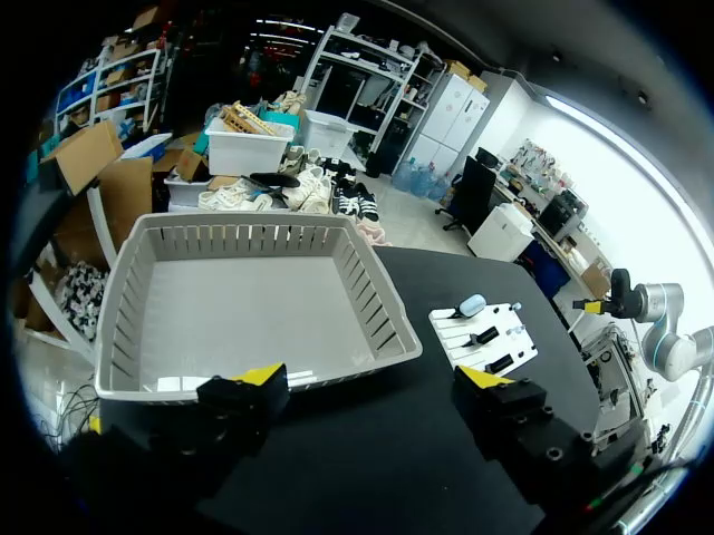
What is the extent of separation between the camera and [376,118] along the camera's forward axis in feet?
8.56

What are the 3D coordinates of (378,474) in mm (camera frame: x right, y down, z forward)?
(6, 217, 197)

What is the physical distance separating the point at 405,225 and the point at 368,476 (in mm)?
2311

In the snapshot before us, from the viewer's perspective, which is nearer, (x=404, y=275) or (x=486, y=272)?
(x=404, y=275)

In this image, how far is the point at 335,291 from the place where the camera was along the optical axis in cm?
36.1

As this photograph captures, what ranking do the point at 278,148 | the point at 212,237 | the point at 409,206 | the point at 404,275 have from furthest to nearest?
1. the point at 409,206
2. the point at 278,148
3. the point at 404,275
4. the point at 212,237

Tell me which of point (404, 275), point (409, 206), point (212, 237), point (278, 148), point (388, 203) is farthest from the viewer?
point (409, 206)

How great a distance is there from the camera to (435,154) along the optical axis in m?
3.04

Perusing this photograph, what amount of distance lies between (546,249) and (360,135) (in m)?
2.81

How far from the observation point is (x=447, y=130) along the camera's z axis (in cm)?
278.1

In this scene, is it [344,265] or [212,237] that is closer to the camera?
[212,237]

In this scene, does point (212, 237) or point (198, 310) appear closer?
point (198, 310)

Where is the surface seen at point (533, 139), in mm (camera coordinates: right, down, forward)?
(2544, -2239, 2577)

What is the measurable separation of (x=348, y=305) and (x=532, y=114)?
4414 mm

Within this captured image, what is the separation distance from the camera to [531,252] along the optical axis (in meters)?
2.48

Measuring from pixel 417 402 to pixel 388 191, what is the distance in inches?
112.96

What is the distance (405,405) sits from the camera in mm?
273

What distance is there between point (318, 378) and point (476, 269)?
0.56 meters

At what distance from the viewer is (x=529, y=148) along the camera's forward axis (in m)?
2.68

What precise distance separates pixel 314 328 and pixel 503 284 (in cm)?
57.1

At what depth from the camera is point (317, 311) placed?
0.32 m

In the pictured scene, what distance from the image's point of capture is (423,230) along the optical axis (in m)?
2.45

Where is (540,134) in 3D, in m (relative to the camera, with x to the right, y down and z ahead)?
(2.623, -2.304, 2.445)
